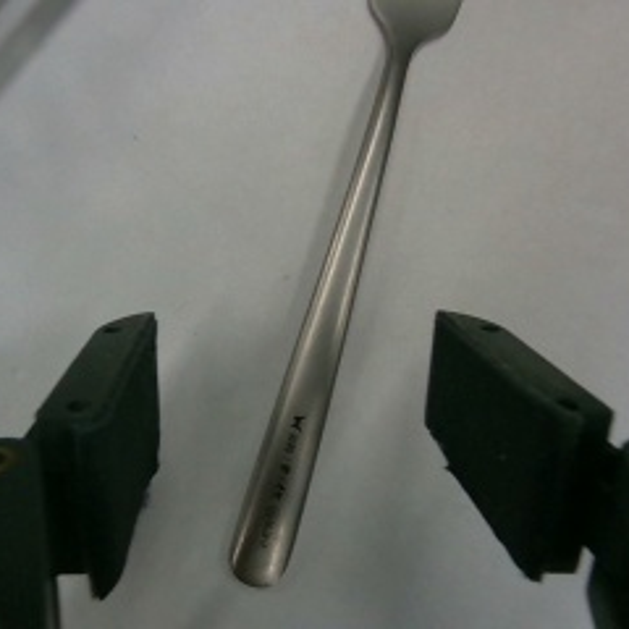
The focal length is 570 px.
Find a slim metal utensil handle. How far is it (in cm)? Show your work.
Pixel: (271, 509)
Endpoints: (253, 582), (394, 50)
Span in pixels = sqrt((394 - 253)**2 + (582 - 50)**2) = 550 px
Actual span ~ 12.8 cm
Depth = focal length * actual span / span in pixels = 570 * 12.8 / 550 = 13.3 cm
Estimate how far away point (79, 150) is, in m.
0.130
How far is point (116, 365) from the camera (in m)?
0.079
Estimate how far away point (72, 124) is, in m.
0.130
